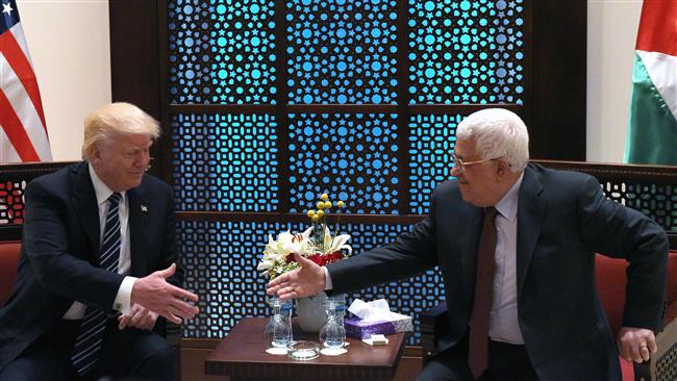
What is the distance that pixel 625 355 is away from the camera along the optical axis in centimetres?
317

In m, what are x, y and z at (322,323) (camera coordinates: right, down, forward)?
(-0.06, 0.53, 3.89)

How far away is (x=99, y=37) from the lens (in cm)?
536

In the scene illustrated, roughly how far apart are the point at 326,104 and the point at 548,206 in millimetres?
2044

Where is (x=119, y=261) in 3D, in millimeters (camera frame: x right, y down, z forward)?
(-832, 271, 3713)

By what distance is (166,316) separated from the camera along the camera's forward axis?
3.48 metres

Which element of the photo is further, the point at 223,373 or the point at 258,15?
the point at 258,15

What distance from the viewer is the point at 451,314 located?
339cm

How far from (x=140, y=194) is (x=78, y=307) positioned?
49 centimetres

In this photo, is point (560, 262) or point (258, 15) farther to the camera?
point (258, 15)

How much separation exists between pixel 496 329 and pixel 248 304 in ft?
7.46

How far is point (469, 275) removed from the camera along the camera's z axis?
3.31 metres

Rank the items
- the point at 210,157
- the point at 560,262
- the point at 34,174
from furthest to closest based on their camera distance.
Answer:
the point at 210,157 > the point at 34,174 > the point at 560,262

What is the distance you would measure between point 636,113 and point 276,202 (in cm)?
189

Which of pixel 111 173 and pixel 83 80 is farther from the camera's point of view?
pixel 83 80

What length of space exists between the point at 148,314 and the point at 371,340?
2.85 ft

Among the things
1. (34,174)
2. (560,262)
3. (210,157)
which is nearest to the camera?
(560,262)

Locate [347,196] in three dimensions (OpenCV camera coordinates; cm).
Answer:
(5, 3, 515)

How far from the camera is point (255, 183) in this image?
5234 mm

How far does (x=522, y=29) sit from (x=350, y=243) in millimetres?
1419

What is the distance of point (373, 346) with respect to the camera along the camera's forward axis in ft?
12.5

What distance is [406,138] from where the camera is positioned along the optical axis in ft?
16.5

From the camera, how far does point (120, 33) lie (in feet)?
17.1
